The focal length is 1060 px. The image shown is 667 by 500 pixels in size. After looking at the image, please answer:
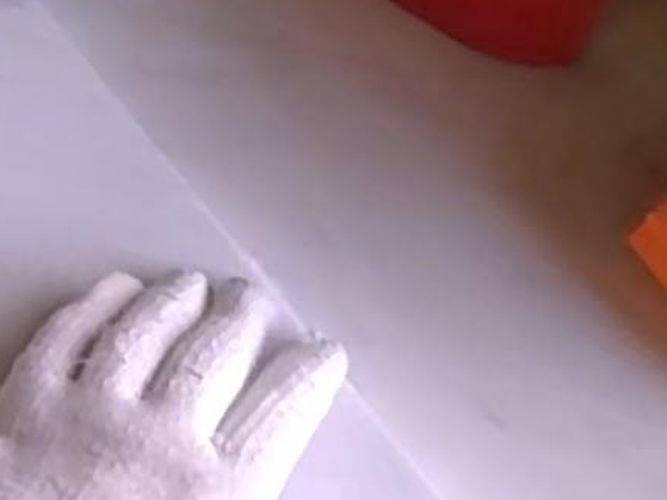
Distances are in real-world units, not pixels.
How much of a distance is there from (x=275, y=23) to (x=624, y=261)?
166mm

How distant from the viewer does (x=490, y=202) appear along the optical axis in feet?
1.333

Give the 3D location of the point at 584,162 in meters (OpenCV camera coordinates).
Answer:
(0.097, -0.034, 0.410)

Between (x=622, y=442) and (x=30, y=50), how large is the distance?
255 mm

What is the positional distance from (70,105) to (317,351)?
0.450 feet

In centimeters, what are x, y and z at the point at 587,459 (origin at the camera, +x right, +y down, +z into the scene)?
(8.7, 7.1, 36.6)

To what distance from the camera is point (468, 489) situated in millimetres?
363

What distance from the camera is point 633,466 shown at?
367 millimetres

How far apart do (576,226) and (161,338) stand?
0.567ft

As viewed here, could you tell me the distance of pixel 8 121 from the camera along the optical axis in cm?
37.8

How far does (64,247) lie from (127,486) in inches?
4.66

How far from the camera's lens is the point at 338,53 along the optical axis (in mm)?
429

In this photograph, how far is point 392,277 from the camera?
391 mm

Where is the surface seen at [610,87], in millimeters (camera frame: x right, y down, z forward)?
(112, -66, 427)

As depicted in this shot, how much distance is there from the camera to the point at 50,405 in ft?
0.947

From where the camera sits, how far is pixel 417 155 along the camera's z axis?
0.415 m

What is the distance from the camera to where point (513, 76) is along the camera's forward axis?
43.1cm
